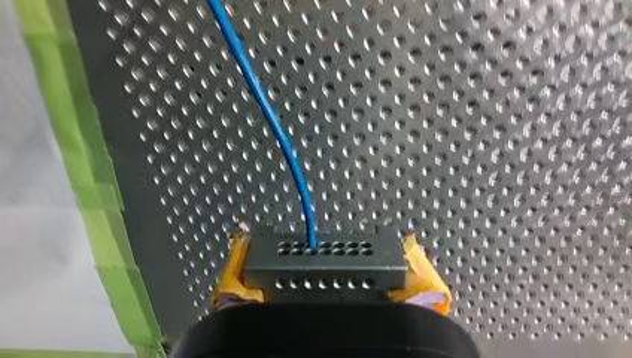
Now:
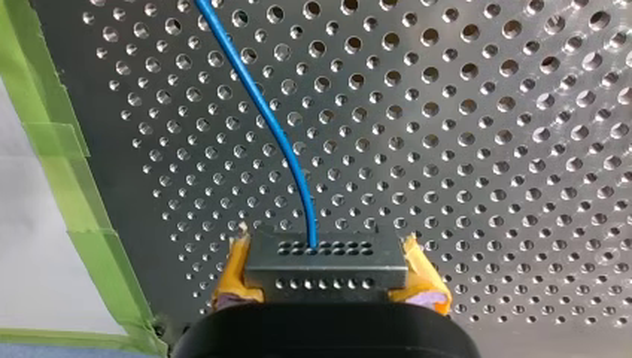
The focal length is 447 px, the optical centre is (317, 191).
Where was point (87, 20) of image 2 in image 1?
[134, 112]
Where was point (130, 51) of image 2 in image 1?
[165, 135]
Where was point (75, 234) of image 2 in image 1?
[102, 269]
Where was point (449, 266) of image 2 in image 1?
hidden
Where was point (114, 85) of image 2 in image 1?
[150, 158]
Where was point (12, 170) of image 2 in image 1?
[54, 218]
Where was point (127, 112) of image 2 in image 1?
[158, 177]
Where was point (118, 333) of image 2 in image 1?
[128, 352]
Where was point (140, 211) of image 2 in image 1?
[161, 251]
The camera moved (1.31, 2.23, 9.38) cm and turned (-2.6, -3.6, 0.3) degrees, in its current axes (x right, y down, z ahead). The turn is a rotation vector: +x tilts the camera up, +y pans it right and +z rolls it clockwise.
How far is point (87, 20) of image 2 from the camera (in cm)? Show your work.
In image 1: (134, 112)
Lens distortion: small
With the camera's turn undone = (134, 112) rotated by (2.6, 3.6, -0.3) degrees = (164, 94)
Shift in x = 164 - 87 = 77 px
Pixels from centre = 164 - 317 = -153 px
Depth = (focal length * move right - pixels from centre * move ahead) / shift = (447 * 1.31 - (-153) * 9.38) / 77 = (585.57 - (-1435.14)) / 77 = 2020.71 / 77 = 26.2 cm
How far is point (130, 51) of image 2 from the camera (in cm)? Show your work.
In image 1: (165, 135)
Lens distortion: small
With the camera's turn undone = (165, 135) rotated by (2.6, 3.6, -0.3) degrees = (194, 116)
Shift in y = 116 - 51 = 65 px
Pixels from centre = 116 - 191 = -75 px
Depth = (focal length * move down - pixels from centre * move ahead) / shift = (447 * 2.23 - (-75) * 9.38) / 65 = (996.81 - (-703.5)) / 65 = 1700.31 / 65 = 26.2 cm
